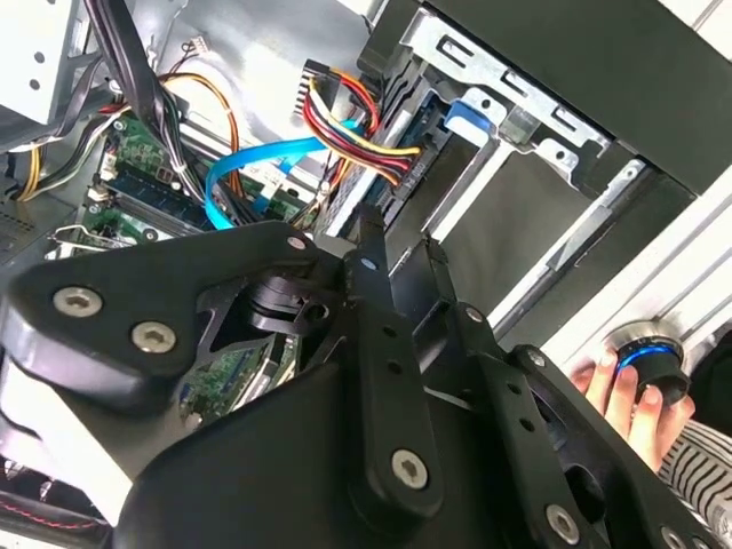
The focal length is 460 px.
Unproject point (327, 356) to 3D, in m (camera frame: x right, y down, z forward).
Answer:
(-0.008, 0.018, 0.099)

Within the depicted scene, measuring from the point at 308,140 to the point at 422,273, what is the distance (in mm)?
113

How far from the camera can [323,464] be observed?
0.214ft

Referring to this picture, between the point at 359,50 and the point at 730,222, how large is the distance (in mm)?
320

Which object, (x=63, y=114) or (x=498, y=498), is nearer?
(x=498, y=498)

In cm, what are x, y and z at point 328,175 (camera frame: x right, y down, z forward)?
(-2.1, -5.8, 27.0)

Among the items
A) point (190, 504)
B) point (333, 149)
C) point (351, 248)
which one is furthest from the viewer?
point (333, 149)

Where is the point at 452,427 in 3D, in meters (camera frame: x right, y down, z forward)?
(0.017, 0.029, 0.084)

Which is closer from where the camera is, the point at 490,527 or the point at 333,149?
the point at 490,527

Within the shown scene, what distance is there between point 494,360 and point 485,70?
0.10m

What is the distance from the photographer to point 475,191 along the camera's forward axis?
0.18m

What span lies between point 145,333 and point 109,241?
0.32 m

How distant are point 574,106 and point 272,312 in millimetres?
120

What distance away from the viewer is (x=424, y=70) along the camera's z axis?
7.55 inches

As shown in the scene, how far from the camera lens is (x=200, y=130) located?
320 mm

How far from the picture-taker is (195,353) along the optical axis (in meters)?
0.07

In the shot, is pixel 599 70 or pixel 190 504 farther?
pixel 599 70

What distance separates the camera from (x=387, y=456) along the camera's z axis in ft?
0.21

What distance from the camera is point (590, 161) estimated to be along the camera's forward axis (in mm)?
165

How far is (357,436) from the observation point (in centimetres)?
6.7

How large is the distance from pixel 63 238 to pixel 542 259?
12.77 inches

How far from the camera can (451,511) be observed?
6.7 cm

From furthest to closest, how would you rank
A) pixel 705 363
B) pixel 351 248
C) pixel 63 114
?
1. pixel 705 363
2. pixel 63 114
3. pixel 351 248
